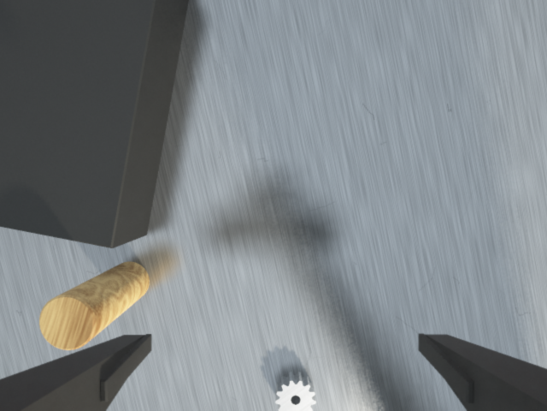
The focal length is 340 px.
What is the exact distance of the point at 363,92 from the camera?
22.0 cm

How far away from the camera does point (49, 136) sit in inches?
6.71

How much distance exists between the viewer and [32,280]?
225mm

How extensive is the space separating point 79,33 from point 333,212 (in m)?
0.173

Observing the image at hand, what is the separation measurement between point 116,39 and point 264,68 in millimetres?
88

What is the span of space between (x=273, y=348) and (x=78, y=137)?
17.4cm

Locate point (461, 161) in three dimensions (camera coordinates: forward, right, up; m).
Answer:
(0.223, 0.124, 0.029)

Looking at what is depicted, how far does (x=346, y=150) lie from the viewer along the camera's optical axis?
8.73 inches

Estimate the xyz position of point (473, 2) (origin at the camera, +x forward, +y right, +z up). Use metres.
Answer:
(0.217, 0.128, 0.130)

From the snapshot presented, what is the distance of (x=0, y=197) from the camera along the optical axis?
0.172 meters

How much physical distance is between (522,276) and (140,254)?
25.6cm

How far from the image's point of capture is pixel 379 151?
22.2cm

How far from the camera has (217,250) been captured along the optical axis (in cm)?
22.5

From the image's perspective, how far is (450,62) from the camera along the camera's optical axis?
21.9 cm
